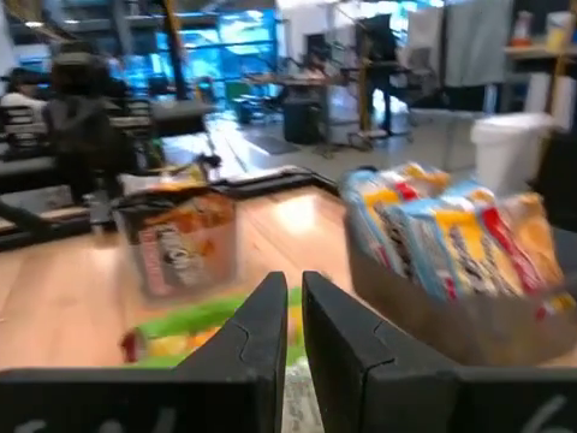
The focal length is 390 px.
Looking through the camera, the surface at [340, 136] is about 478.6 cm away.
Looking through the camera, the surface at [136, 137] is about 50.7 cm away.
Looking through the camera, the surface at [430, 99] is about 524.4 cm away.
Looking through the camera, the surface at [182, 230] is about 40.9 cm away.
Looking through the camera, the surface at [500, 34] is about 466.5 cm away.
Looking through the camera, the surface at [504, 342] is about 29.0 cm away.
